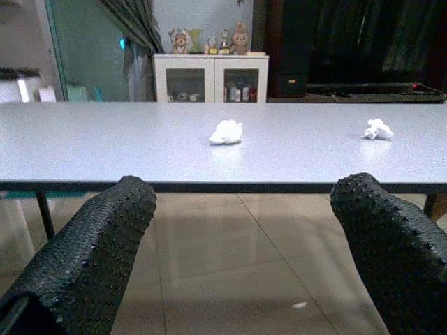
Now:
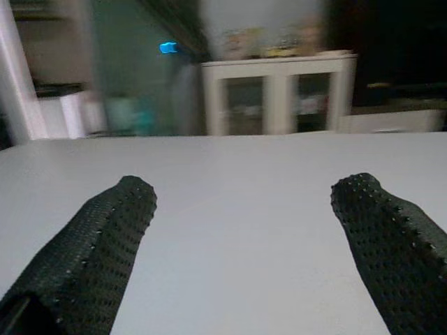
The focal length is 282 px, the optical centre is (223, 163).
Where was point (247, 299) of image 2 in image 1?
[160, 153]
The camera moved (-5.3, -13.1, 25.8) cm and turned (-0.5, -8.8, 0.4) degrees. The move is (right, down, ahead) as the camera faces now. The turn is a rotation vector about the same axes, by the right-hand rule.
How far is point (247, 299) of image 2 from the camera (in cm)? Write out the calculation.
Match in image 1: (160, 153)
Lens distortion: small
With the camera's turn undone = (160, 153) rotated by (0.5, 8.8, -0.4) degrees = (204, 151)
Parallax in y = 151 - 299 = -148 px
Pixels from centre = 151 - 163 = -12 px
Depth = (focal length · move down - pixels from centre · move ahead) / parallax = (282 · (-13.1) - (-12) · 25.8) / (-148) = (-3694.2 - (-309.6)) / (-148) = -3384.6 / (-148) = 22.9 cm
